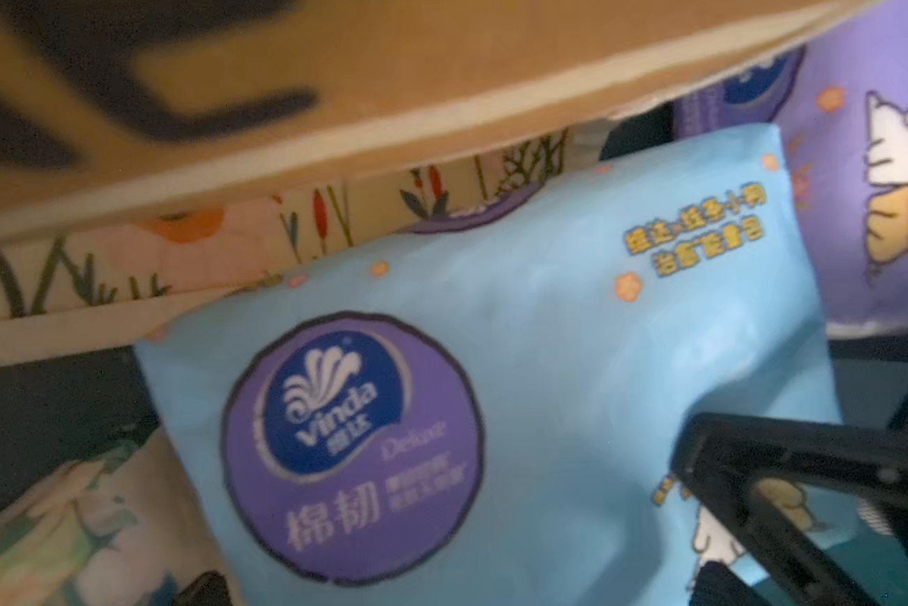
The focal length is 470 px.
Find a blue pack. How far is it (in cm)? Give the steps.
Position in the image: (487, 363)
Edges: (223, 557), (825, 337)
Apparent span = sqrt((825 - 223)**2 + (557 - 337)**2) = 641 px
Real span ~ 13.8 cm
Depth = focal length * real span / apparent span = 470 * 13.8 / 641 = 10.1 cm
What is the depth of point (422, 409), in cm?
9.2
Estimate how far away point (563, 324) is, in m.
0.098
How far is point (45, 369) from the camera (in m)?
0.119
